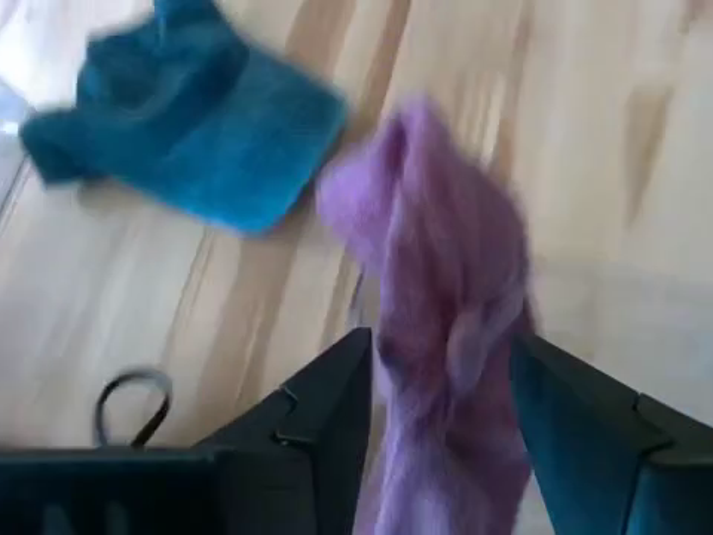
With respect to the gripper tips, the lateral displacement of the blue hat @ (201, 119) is 14.3 cm left.
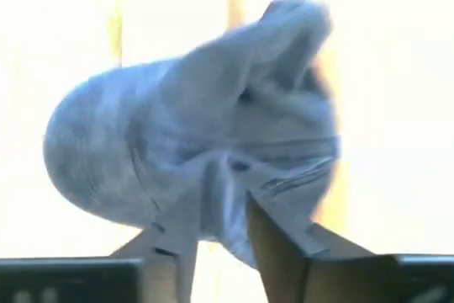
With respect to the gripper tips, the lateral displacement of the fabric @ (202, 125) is 1.0 cm left.
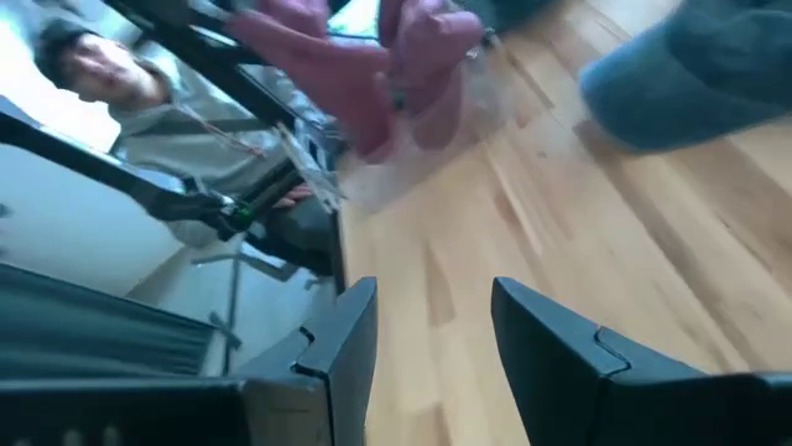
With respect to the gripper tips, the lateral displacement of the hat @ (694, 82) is 21.9 cm right.
